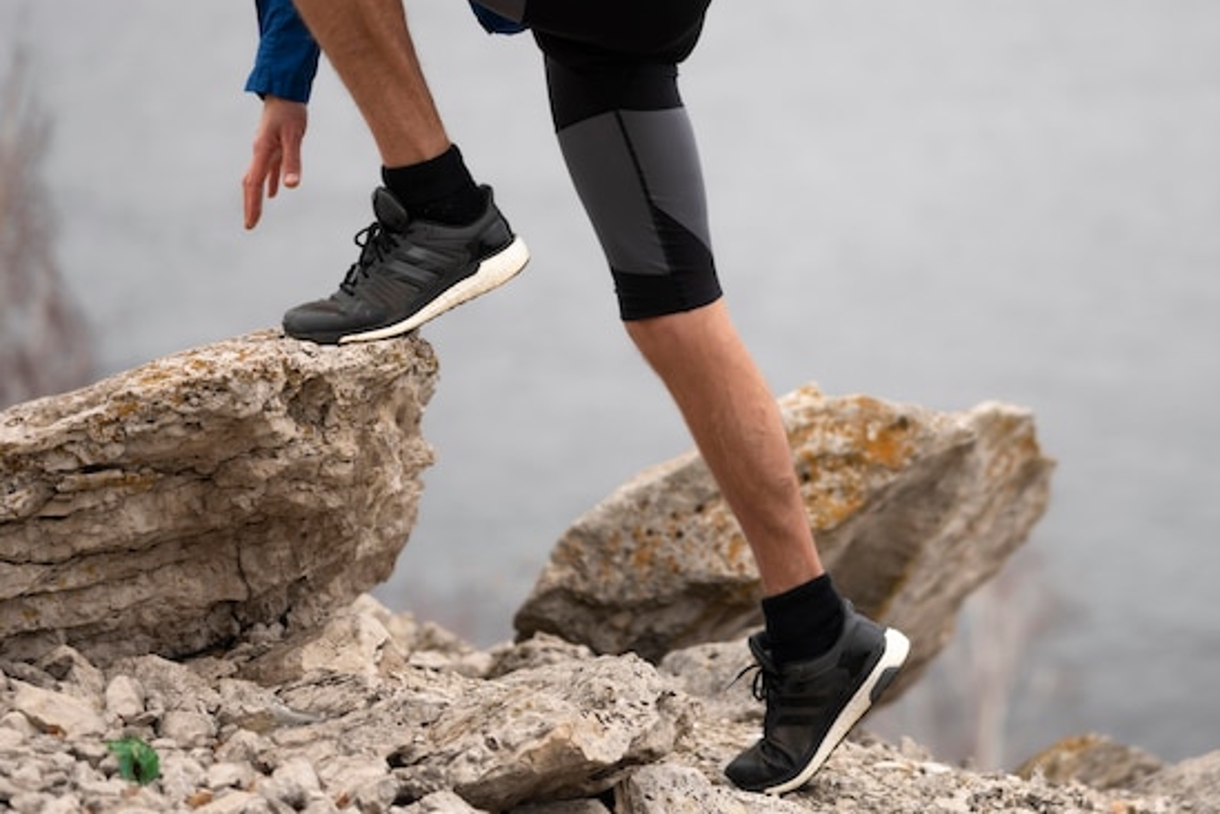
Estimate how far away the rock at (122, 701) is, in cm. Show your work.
Edge pixels: (125, 675), (125, 721)
Real size ≈ 9.6 cm
Size in the image = 721 - 675 = 46 px
Focal length ≈ 1860 px
Depth = focal length · real size / size in the image = 1860 · 9.6 / 46 = 388.2 cm
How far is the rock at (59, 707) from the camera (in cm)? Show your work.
Edge pixels: (12, 701), (106, 725)
Real size ≈ 19.1 cm
Size in the image = √((106 - 12)² + (725 - 701)²) = 97 px
Depth = focal length · real size / size in the image = 1860 · 19.1 / 97 = 366.2 cm
